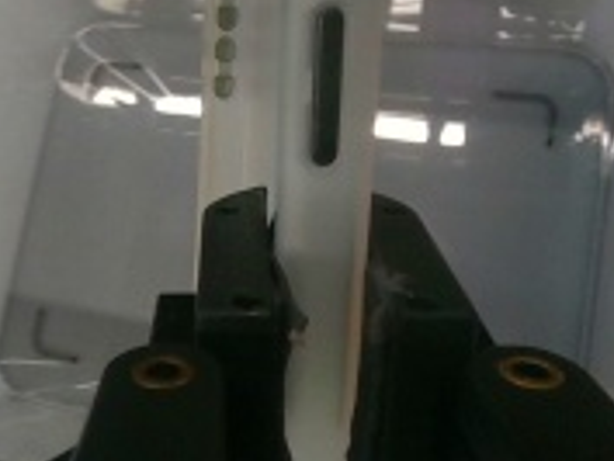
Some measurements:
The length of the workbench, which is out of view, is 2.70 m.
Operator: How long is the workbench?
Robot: 2.70 m
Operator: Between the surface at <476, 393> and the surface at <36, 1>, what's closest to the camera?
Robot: surface at <476, 393>
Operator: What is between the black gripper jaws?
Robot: A pale, whitish object is between the black gripper jaws.
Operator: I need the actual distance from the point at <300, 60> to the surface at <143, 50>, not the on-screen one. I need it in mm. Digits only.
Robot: 257
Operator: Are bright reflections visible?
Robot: Yes, bright reflections are visible in the background.
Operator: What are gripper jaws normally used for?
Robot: Grasping and holding objects
